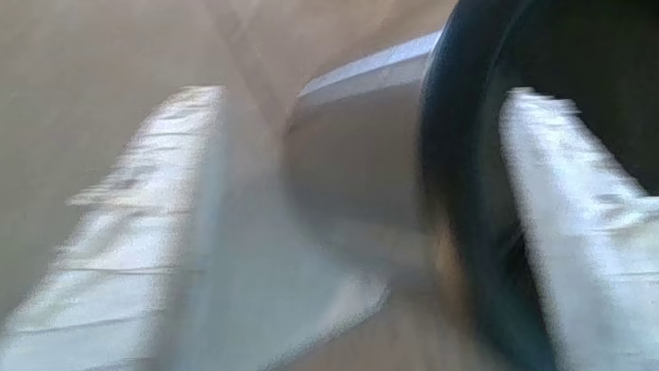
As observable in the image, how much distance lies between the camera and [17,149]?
1.555 ft

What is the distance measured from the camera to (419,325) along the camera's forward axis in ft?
1.792

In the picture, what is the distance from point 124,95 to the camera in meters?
0.491

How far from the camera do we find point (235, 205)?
510mm

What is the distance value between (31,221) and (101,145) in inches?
3.18

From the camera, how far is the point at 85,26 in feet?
1.589

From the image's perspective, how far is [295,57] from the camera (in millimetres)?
521

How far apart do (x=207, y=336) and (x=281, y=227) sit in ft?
0.355

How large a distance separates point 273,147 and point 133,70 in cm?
13.4

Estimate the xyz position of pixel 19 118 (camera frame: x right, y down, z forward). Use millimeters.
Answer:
(-251, -54, 474)

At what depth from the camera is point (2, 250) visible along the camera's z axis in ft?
1.547

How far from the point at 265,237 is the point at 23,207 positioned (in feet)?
0.643

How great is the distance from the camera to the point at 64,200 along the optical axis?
18.93 inches

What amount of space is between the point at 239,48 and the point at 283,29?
42 mm

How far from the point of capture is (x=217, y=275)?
19.92 inches

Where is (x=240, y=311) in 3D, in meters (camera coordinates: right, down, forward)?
(-0.076, 0.105, 0.509)

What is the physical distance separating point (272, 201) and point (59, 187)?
17.4cm

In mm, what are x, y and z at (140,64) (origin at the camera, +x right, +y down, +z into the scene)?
(-159, -101, 493)
